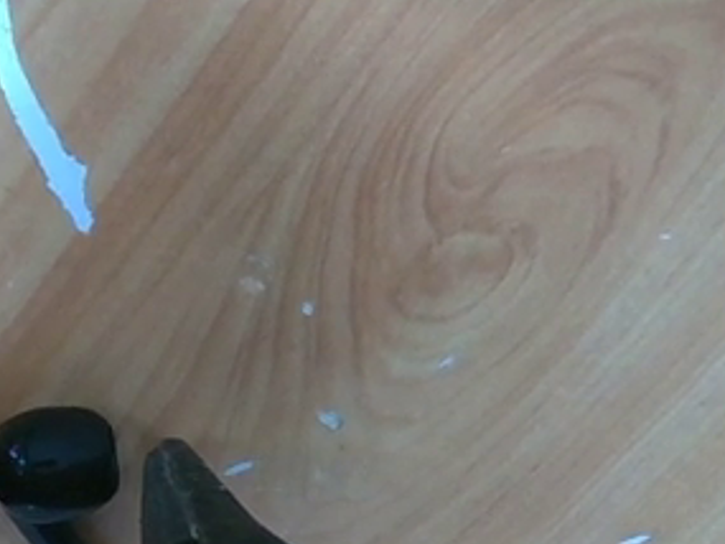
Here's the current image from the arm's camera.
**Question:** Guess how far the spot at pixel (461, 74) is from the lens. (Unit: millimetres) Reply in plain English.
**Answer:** The spot at pixel (461, 74) has a depth from the camera of 137 millimetres.

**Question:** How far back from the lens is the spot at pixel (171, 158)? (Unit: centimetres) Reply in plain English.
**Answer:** The depth of the spot at pixel (171, 158) is 13.5 centimetres.

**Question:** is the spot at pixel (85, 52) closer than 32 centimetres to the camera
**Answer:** yes

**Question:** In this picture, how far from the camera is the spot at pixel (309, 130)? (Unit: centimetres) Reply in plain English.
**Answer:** Relative to the camera, the spot at pixel (309, 130) sits at a depth of 13.6 centimetres.

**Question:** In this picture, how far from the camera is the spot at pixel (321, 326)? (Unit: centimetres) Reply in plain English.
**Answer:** Looking through the camera, the spot at pixel (321, 326) is about 14.4 centimetres away.

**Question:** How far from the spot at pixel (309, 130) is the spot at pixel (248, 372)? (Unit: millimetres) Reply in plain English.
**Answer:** The distance of the spot at pixel (248, 372) from the spot at pixel (309, 130) is about 33 millimetres.

